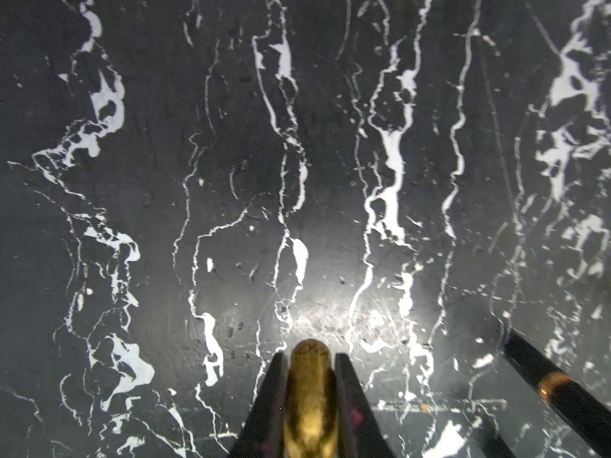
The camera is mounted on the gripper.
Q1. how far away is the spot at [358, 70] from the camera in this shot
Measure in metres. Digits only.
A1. 0.128

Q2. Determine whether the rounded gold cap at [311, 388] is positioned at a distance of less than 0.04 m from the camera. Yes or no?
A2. no

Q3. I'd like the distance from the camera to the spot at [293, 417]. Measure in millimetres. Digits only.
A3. 70

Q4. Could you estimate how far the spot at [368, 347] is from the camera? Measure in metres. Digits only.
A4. 0.172

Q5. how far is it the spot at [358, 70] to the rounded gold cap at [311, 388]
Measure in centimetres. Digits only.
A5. 13.4

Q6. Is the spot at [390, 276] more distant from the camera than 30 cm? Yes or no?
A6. no

